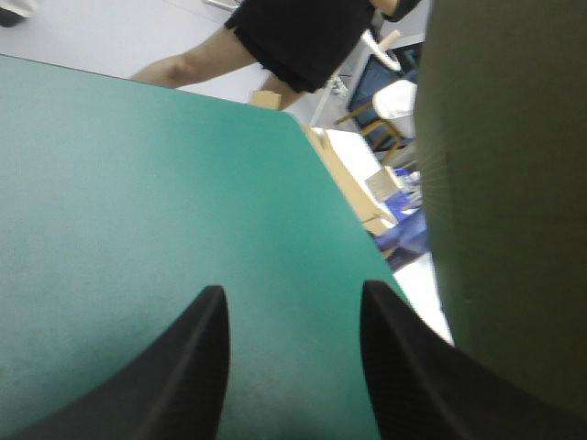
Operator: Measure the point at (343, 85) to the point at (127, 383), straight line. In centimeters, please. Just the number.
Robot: 351.1
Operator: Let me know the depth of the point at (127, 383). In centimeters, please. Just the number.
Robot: 7.5
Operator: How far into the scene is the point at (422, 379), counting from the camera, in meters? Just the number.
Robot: 0.073
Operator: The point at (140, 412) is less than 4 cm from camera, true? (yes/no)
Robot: No.
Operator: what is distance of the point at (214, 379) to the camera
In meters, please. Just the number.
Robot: 0.100
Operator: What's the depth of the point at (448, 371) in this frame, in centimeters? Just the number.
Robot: 7.5
